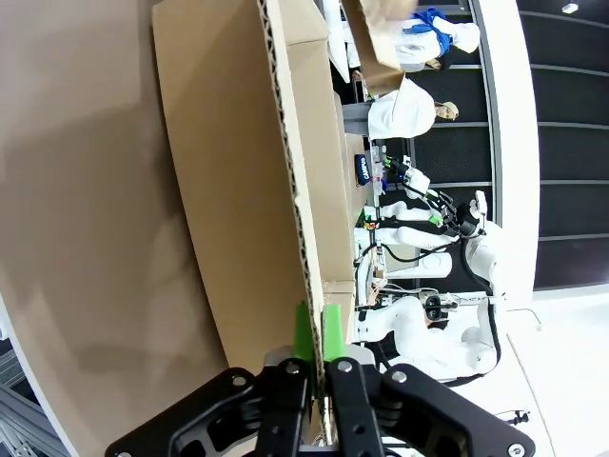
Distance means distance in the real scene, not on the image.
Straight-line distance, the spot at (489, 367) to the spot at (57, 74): 1.4 m.
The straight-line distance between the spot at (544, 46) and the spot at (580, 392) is 4.4 m.
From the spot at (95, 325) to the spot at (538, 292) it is 5.8 m.
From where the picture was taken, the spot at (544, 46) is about 3.4 m away.
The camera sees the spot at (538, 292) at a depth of 4.5 m.
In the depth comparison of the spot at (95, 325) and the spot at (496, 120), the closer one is the spot at (95, 325).
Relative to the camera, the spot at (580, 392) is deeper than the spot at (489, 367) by 1.4 m.
